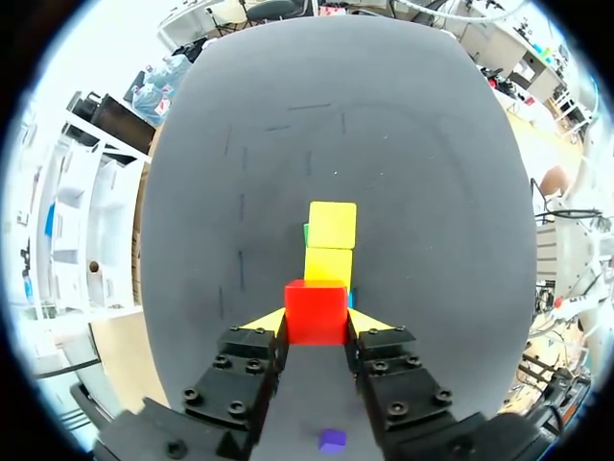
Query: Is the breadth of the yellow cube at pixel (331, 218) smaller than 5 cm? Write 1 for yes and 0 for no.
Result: 1
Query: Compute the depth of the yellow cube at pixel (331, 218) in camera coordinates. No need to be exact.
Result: about 13 cm
